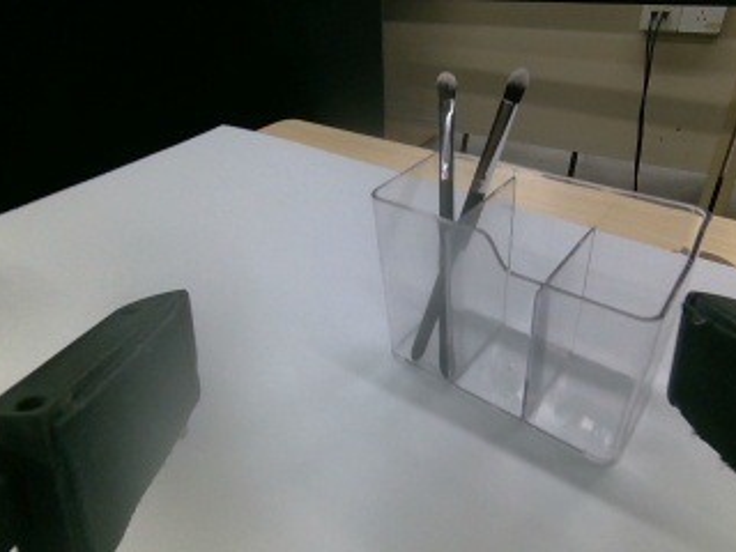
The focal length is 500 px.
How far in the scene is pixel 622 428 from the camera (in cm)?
19.8

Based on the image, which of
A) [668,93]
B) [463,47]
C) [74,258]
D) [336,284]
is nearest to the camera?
[336,284]

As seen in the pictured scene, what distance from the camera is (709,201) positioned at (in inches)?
51.20

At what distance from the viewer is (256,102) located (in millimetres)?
1064

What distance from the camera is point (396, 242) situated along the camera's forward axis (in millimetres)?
229

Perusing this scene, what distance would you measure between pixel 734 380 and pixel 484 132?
1.644m

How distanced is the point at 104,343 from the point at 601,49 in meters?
1.474

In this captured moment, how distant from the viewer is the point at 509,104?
19.9cm

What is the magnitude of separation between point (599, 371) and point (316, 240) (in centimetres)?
25.0

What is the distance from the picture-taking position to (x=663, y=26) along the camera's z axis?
1129 mm

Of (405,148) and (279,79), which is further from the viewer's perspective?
(279,79)

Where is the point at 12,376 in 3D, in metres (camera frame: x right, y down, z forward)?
(-0.211, 0.060, 0.304)

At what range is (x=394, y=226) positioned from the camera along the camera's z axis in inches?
8.86

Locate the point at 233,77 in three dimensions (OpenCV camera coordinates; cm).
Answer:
(-26.7, -39.7, 100.1)

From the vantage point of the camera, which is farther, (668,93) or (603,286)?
(668,93)

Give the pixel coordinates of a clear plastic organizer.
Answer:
[546, 313]

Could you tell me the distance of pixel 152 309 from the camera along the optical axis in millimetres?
81
